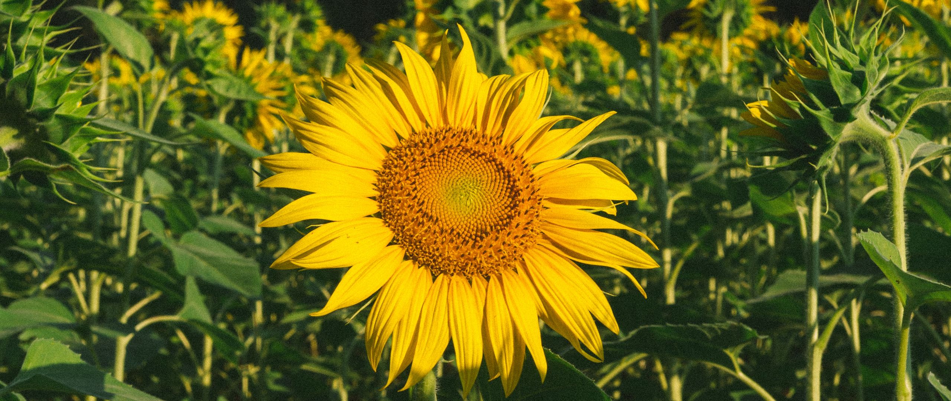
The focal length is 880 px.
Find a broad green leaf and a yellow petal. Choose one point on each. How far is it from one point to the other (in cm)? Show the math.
Broad green leaf: pixel (692, 341), depth ≈ 62.6 cm
Yellow petal: pixel (408, 325), depth ≈ 52.3 cm
Offset across the image ≈ 19.6 cm
Depth offset = 62.6 − 52.3 = 10.3 cm
Distance = √(offset across the image² + depth offset²) = √(19.6² + 10.3²) = 22.1 cm
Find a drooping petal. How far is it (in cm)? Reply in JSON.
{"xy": [326, 181], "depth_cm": 53.0}
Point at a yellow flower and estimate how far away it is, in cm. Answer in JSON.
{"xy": [266, 88], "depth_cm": 122.9}
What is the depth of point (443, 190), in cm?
56.5
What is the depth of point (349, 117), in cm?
55.3
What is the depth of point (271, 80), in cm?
124.2
